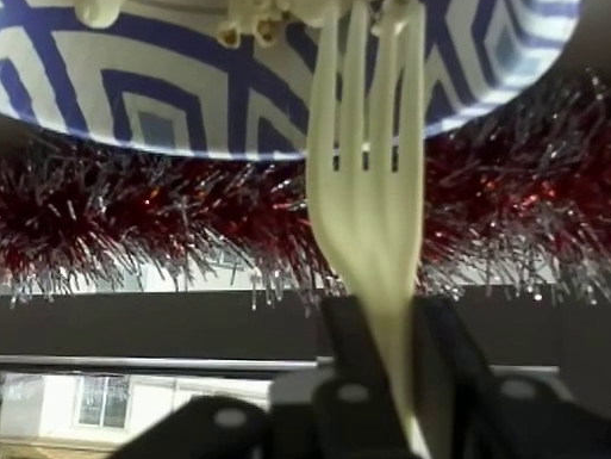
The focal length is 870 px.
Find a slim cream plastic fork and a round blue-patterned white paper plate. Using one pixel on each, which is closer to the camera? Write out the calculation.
Slim cream plastic fork: pixel (373, 225), depth ≈ 16.7 cm
Round blue-patterned white paper plate: pixel (168, 82), depth ≈ 23.5 cm
Compare the depths: 16.7 < 23.5
Answer: slim cream plastic fork
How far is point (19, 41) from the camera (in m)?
0.22
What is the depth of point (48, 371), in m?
0.65
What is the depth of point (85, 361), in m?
0.60
